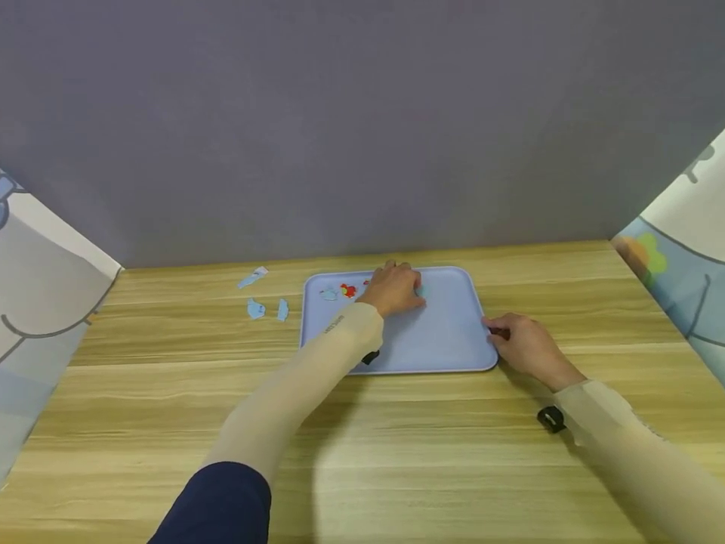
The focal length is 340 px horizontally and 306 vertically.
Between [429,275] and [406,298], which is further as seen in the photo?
[429,275]

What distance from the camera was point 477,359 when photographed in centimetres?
53.1

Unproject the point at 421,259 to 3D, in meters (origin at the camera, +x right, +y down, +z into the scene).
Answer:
(0.115, -0.027, 0.681)

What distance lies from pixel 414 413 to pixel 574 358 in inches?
9.49

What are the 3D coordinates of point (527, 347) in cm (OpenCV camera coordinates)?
(21.2, 10.8, 46.0)

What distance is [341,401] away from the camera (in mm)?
506

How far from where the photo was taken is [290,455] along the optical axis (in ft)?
1.495

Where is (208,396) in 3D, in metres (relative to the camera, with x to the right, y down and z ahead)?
(-0.233, 0.210, 0.499)

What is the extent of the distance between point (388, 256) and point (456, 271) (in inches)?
5.37

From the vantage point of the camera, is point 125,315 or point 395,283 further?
point 125,315

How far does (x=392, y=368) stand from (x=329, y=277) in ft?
0.739

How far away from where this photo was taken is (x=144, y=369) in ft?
1.795

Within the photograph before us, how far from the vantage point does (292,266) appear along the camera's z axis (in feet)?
2.277

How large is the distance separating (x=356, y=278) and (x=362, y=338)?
227mm

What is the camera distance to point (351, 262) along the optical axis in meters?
0.695

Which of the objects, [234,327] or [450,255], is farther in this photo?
[450,255]

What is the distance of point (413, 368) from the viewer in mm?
535

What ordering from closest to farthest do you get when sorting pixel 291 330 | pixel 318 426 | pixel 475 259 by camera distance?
pixel 318 426 < pixel 291 330 < pixel 475 259

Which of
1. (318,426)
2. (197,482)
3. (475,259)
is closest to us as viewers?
(197,482)

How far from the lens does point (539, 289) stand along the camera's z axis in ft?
1.988

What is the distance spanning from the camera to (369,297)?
19.77 inches

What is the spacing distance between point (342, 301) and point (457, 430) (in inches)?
11.10

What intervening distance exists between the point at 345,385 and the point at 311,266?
276 mm
